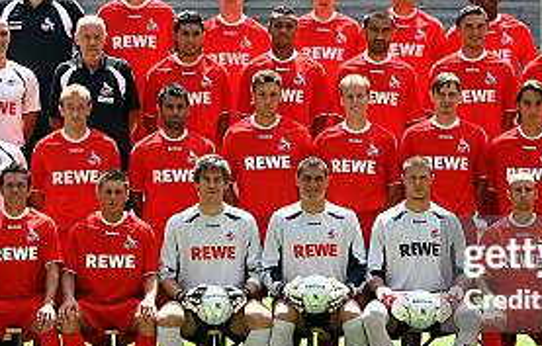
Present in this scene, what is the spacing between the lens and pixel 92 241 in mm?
10968

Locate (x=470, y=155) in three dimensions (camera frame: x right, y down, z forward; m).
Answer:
(1.22, -0.11, 11.51)

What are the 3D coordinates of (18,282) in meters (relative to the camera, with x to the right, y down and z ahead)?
(-1.45, 0.63, 10.95)

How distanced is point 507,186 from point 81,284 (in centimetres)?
259

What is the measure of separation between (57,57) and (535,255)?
3.71m

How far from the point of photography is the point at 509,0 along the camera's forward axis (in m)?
32.7

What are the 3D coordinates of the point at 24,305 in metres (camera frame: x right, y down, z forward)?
(-1.41, 0.76, 10.91)

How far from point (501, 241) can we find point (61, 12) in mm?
3602

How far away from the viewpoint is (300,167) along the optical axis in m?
10.9

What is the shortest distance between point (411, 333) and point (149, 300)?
149 centimetres

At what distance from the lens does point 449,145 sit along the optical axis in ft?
37.7

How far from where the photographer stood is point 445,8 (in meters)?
32.7

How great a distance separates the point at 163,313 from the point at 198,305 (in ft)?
0.67

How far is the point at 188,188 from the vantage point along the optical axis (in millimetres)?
11548

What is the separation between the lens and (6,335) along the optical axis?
428 inches

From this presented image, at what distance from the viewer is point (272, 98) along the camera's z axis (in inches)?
450

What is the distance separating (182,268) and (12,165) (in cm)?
117

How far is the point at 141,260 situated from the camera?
10944 mm
